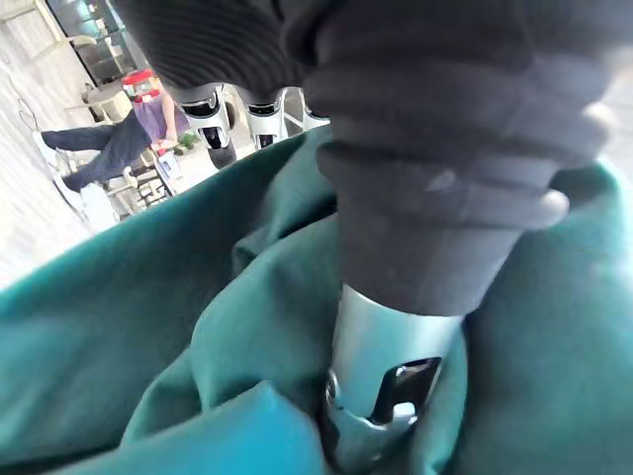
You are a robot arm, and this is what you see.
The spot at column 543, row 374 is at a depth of 7.1cm.
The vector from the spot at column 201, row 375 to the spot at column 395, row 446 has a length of 5.3cm.
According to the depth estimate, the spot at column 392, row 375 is 6.9cm from the camera.
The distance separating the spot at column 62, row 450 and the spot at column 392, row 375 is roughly 10.8cm.
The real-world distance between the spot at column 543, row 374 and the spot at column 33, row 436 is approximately 15.2cm.
